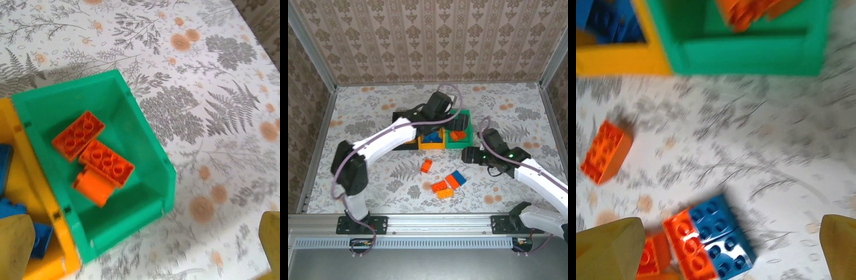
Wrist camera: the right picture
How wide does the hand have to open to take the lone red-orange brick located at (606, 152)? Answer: 3.6 centimeters.
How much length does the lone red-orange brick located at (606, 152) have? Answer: 6.4 centimeters.
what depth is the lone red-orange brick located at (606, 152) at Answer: 23.1 centimeters.
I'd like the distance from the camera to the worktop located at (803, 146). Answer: 18.9 centimeters.
